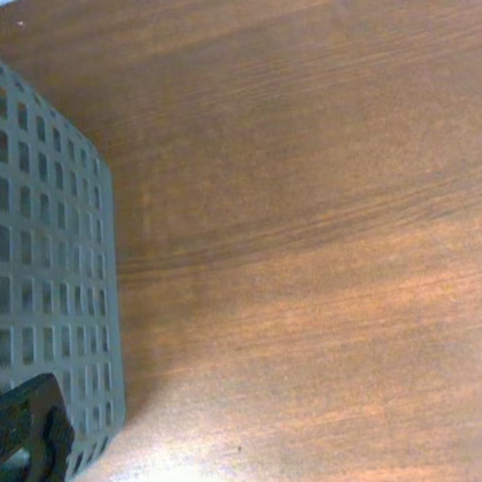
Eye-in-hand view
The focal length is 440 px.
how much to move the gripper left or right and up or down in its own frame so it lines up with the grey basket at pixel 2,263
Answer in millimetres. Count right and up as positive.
-191, -71
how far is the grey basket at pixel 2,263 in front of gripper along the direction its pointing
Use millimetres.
189
